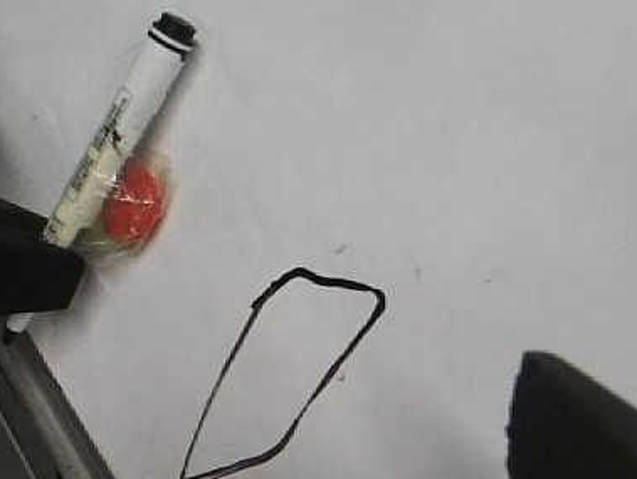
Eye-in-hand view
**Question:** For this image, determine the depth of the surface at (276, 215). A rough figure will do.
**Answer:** Approximately 0.26 m.

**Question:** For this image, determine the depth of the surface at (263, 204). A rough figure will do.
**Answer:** Approximately 0.26 m.

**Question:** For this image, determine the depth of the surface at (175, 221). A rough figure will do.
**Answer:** Approximately 0.28 m.

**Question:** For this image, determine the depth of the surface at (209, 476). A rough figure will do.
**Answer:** Approximately 0.27 m.

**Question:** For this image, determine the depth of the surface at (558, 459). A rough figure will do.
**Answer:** Approximately 0.11 m.

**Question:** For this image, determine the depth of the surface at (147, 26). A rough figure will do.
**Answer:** Approximately 0.29 m.

